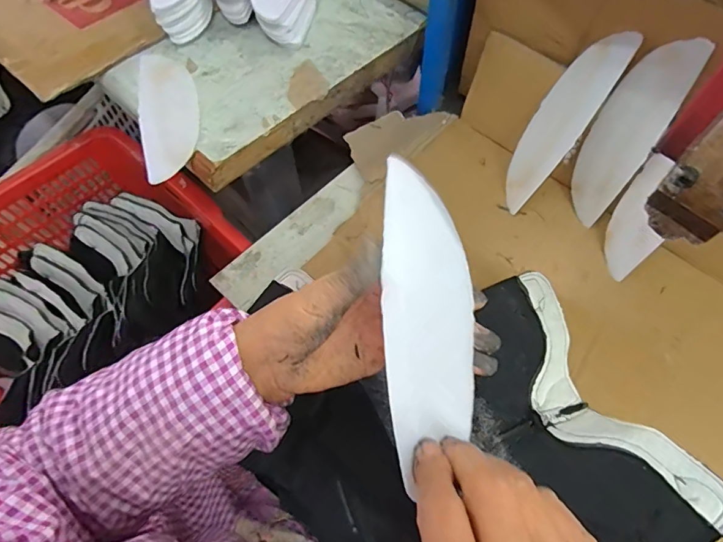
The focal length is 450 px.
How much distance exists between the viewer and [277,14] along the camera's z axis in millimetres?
610

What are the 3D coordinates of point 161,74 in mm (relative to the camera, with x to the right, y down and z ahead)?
(-263, -261, 622)

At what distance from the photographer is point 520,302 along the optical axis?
0.420m

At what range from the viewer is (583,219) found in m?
0.555

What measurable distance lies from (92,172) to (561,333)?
78.6 centimetres

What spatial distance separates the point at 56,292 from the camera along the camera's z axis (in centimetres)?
72.3

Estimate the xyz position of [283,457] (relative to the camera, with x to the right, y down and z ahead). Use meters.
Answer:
(-0.067, 0.164, 0.403)

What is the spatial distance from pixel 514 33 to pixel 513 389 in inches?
16.18

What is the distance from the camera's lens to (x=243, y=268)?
55.6cm

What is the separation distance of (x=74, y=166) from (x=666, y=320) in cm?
89.8

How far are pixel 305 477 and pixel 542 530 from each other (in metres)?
0.259

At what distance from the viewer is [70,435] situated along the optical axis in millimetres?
306

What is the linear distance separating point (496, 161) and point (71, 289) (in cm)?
66.0

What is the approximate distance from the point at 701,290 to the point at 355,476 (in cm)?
45.1

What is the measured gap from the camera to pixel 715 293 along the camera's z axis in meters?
0.509

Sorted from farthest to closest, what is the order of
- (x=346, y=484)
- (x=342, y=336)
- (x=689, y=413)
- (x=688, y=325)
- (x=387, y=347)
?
(x=688, y=325)
(x=689, y=413)
(x=346, y=484)
(x=342, y=336)
(x=387, y=347)

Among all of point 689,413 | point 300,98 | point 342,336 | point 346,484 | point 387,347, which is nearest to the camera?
point 387,347

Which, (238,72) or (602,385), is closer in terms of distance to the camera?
(602,385)

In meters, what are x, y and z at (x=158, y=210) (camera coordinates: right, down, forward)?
(-0.329, -0.100, 0.769)

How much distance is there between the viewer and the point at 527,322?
41.2cm

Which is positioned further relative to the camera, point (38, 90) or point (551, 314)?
point (38, 90)

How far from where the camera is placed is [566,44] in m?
0.497

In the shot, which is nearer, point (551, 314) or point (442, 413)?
point (442, 413)
